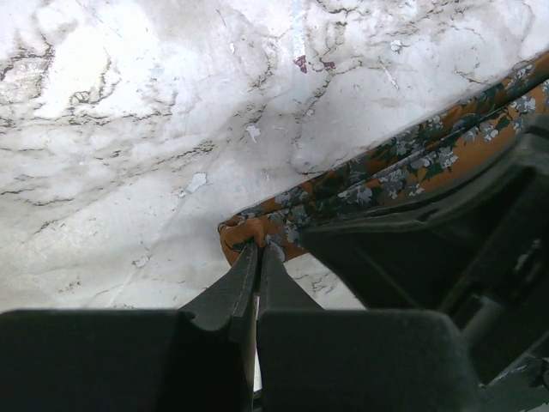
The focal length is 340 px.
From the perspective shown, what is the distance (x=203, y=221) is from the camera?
19.1cm

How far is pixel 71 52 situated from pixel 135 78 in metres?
0.03

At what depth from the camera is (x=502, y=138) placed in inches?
8.64

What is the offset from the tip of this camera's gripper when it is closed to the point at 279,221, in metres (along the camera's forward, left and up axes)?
(0.048, -0.008, 0.012)

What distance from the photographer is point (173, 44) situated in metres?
0.16

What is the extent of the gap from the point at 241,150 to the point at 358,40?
0.09 m

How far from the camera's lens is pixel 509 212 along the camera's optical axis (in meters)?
0.10

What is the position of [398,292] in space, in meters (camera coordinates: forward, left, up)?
(0.153, -0.055, -0.038)

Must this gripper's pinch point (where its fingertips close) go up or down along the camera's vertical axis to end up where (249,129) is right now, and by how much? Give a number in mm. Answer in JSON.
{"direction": "up", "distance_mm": 63}

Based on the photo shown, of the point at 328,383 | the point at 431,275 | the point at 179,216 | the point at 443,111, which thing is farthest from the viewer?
the point at 443,111

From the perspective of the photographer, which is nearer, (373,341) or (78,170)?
(373,341)

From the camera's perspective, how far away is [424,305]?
145 millimetres

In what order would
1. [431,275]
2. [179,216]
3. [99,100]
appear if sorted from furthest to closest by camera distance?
1. [179,216]
2. [99,100]
3. [431,275]

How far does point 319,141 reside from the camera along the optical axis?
20.0 centimetres

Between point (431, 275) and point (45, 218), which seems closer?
point (431, 275)

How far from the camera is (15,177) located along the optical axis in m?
0.16

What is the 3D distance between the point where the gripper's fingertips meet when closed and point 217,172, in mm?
61

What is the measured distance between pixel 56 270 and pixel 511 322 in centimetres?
20.2

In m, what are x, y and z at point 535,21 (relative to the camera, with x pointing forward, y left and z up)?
(0.226, -0.175, 0.128)

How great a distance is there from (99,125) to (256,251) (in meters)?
0.10

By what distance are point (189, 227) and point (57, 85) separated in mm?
92

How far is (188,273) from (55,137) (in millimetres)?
97

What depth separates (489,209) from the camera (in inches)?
4.33

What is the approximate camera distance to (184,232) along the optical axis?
189mm

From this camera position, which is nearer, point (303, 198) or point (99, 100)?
point (99, 100)

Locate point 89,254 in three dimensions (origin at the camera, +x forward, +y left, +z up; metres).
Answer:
(0.176, 0.099, -0.023)

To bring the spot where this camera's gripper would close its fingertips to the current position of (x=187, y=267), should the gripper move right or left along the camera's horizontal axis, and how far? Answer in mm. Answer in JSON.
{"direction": "left", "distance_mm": 46}
